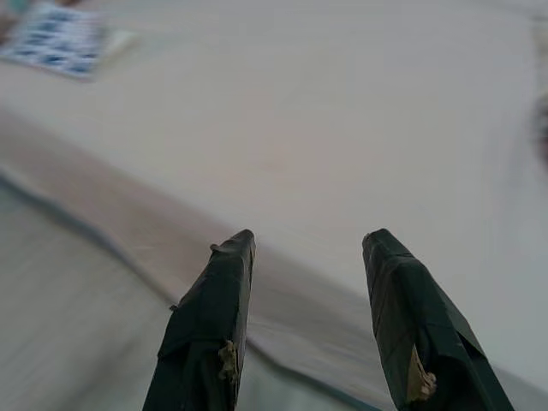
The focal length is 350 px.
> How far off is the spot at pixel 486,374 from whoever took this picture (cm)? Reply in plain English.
From where the picture was taken, the spot at pixel 486,374 is about 6.3 cm away.
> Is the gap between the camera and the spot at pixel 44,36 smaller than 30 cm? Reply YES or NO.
NO
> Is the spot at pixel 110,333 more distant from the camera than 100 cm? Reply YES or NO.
NO
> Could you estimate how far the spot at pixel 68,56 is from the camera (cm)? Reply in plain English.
From where the picture was taken, the spot at pixel 68,56 is about 57.9 cm away.
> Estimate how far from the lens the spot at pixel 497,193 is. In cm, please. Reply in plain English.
The z-distance from the camera to the spot at pixel 497,193 is 39.5 cm.
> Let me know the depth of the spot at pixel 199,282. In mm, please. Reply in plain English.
In this image, the depth of the spot at pixel 199,282 is roughly 73 mm.
